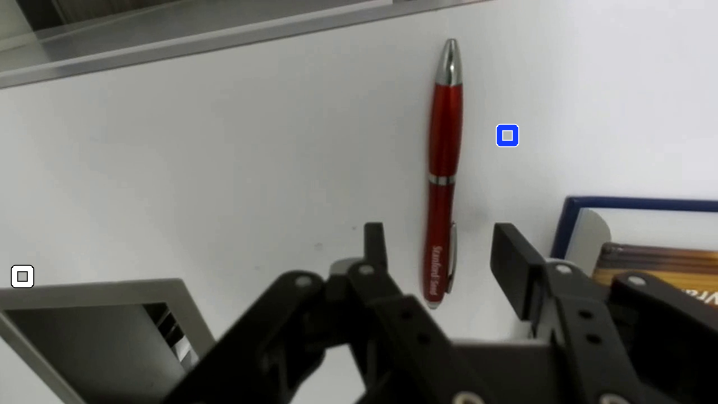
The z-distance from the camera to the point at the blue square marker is 17 cm.
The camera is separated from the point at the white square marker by 25 cm.
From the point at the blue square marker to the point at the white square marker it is 29 cm.
